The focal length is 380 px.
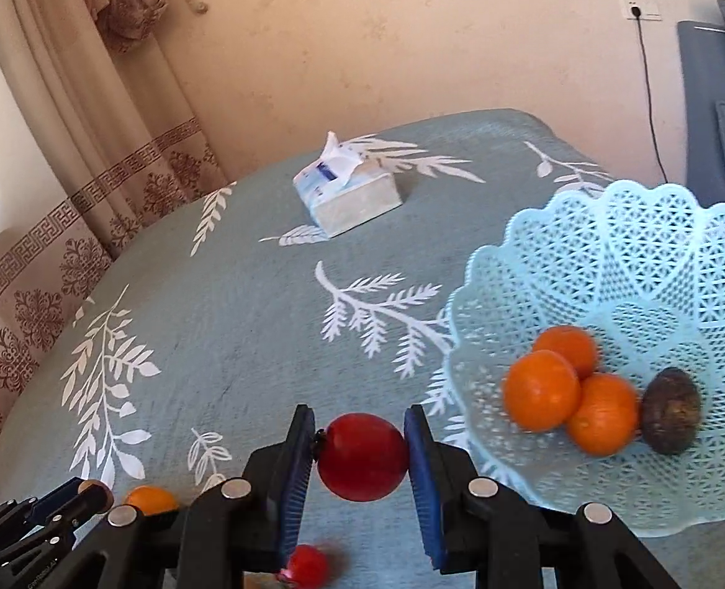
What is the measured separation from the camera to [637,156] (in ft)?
3.510

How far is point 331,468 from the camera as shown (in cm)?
10.7

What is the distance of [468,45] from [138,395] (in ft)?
3.838

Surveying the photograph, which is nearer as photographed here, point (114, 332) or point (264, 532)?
point (264, 532)

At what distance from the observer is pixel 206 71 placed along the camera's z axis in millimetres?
988

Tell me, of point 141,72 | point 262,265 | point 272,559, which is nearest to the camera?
point 272,559

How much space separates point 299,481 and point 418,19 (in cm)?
118.8

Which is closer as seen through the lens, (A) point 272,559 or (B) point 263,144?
(A) point 272,559

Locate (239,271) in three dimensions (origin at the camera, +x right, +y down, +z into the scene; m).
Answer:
(-0.140, -0.027, 0.421)

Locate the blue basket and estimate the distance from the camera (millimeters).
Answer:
(670, 262), 193 millimeters

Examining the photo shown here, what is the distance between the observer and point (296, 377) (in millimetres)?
274

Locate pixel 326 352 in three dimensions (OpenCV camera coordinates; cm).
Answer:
(-2.7, 4.3, 28.3)

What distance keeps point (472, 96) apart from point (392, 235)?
915 mm

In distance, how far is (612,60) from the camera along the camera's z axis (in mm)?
881

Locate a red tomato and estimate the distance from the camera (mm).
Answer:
[361,457], 105 mm

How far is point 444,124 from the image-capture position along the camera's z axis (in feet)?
1.719

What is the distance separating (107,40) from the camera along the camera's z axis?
694 millimetres

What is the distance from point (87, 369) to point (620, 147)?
5.141 feet

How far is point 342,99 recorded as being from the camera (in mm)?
1057
